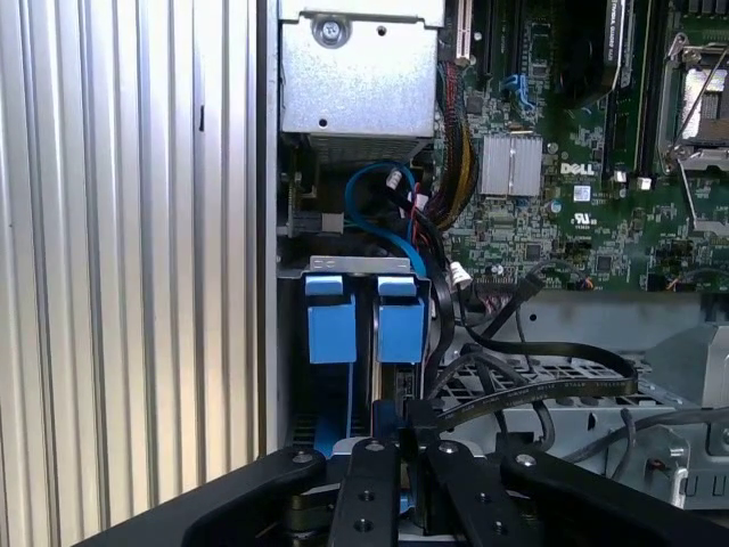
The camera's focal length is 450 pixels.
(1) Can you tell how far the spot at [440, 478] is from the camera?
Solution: 10.0 centimetres.
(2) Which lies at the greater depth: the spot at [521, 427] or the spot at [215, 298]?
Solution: The spot at [215, 298].
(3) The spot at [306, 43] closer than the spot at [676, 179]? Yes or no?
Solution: Yes.
